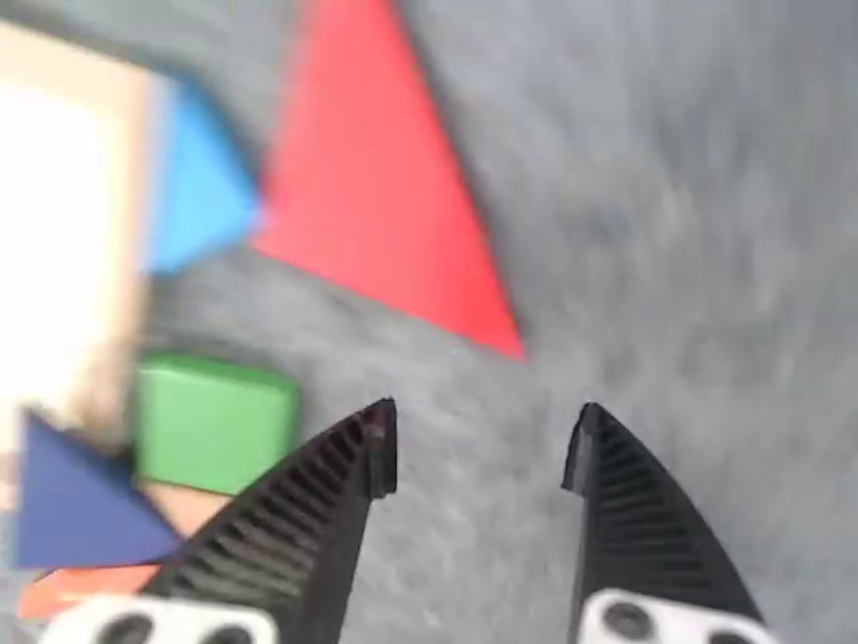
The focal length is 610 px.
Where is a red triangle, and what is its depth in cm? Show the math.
Pixel: (382, 215)
Edges: (252, 239), (456, 163)
Span in pixels = sqrt((456 - 252)**2 + (239 - 163)**2) = 218 px
Real span ~ 5.2 cm
Distance = focal length * real span / span in pixels = 610 * 5.2 / 218 = 14.6 cm
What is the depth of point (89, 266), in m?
0.15
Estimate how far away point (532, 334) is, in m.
0.16
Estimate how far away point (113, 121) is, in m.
0.13
